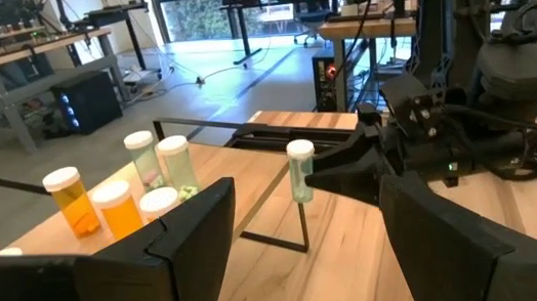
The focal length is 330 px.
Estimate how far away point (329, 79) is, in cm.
250.4
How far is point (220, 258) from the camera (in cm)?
8.8
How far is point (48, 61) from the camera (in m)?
3.372
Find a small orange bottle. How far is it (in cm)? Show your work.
Pixel: (62, 182)
Opposite edges: (56, 170), (88, 233)
Size in the image = sqrt((88 - 56)^2 + (233 - 170)^2) = 71 px
Actual size: about 6.4 cm
Distance from the camera = focal length * actual size / size in the image = 330 * 6.4 / 71 = 29.7 cm
